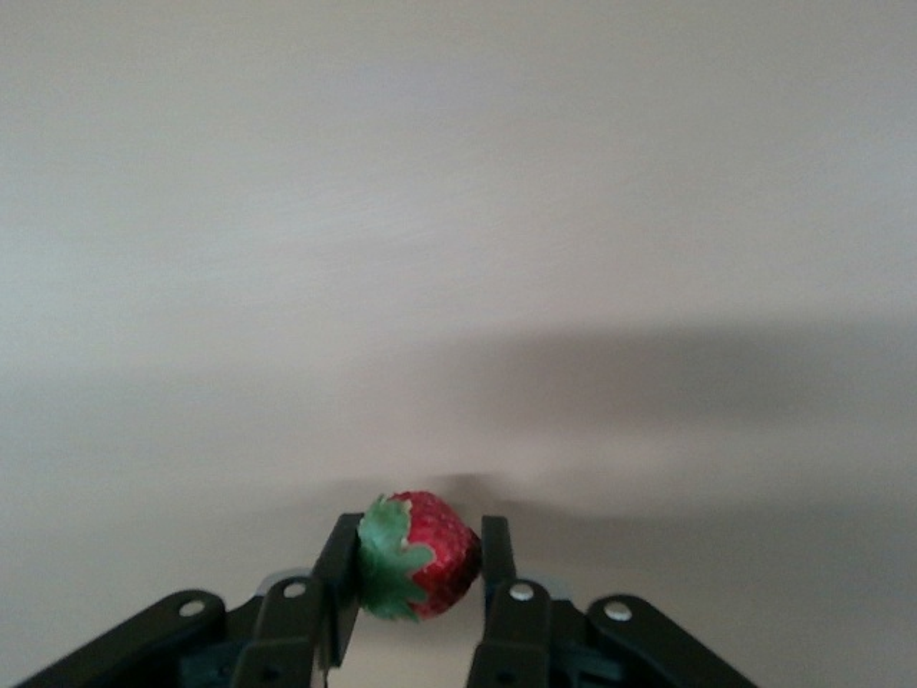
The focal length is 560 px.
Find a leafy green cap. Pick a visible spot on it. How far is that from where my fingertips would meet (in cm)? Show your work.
Where the fingertips would meet: at (425, 548), depth ~ 16.4 cm
Leafy green cap: at (383, 565), depth ~ 13.3 cm
Ahead = object depth - fingertip depth = 13.3 - 16.4 = -3.1 cm
Right of the fingertips ~ -0.8 cm
Down from the fingertips ~ -0.7 cm
Total distance = sqrt(ahead**2 + right**2 + down**2) = sqrt((-3.1)**2 + (-0.8)**2 + (-0.7)**2) = 3.3 cm
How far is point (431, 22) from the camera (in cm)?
16.2
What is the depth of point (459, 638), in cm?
17.9
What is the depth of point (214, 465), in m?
0.184
